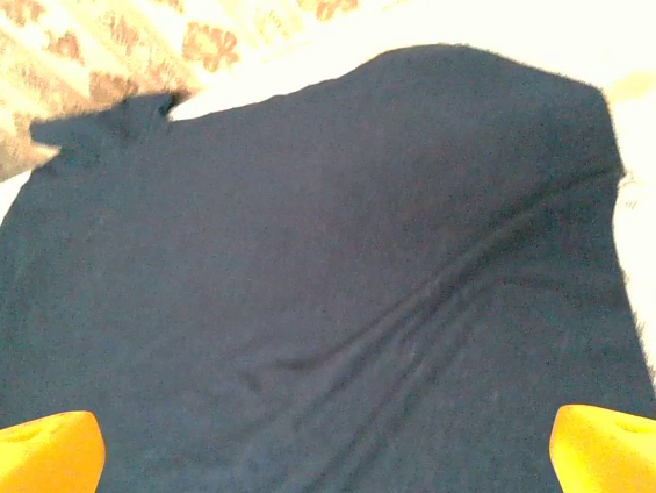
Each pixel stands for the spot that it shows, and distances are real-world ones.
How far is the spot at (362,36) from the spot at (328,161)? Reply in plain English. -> Somewhere around 142 mm.
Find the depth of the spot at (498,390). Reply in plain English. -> Somewhere near 248 mm.
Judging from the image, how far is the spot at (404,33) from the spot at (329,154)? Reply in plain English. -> Roughly 134 mm in a straight line.
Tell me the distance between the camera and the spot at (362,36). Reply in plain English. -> About 430 mm.
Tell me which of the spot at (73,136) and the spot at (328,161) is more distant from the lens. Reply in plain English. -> The spot at (73,136).
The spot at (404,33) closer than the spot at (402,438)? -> no
